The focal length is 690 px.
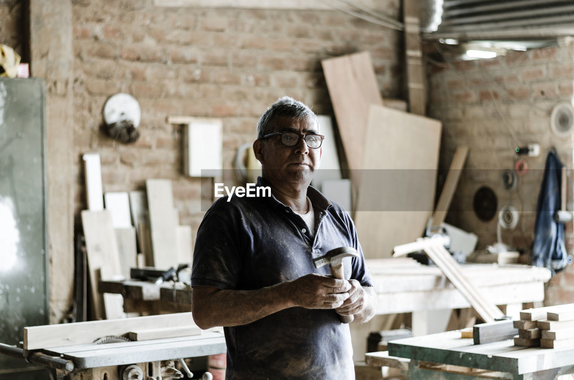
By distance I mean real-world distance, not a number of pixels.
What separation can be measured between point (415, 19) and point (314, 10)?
97 cm

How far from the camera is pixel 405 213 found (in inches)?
233

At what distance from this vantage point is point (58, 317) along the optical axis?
499cm

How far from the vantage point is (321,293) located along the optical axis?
6.01 feet

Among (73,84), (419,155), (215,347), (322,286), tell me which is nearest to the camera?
(322,286)

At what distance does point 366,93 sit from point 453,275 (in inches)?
96.5

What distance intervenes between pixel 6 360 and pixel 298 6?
11.9 feet

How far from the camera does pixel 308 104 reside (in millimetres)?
5953

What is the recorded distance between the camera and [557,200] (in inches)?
204

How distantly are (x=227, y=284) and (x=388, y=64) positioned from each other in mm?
4756

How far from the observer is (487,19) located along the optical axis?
5.50 metres

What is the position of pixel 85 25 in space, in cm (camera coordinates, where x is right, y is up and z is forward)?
(-152, 125, 519)

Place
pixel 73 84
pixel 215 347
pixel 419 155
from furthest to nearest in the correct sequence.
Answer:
pixel 419 155 > pixel 73 84 > pixel 215 347

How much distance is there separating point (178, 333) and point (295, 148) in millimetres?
1338

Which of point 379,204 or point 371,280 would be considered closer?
point 371,280

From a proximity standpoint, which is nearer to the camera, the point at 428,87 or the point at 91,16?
the point at 91,16

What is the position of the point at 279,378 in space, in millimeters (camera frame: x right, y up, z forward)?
(-21, -540, 1963)

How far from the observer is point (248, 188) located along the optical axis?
2174 millimetres

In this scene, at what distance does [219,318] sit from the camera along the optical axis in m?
1.90

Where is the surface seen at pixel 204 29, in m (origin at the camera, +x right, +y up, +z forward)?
(-0.68, 1.32, 5.64)

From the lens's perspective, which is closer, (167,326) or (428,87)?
(167,326)

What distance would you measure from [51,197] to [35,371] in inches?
48.1

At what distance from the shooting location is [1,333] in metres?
4.41
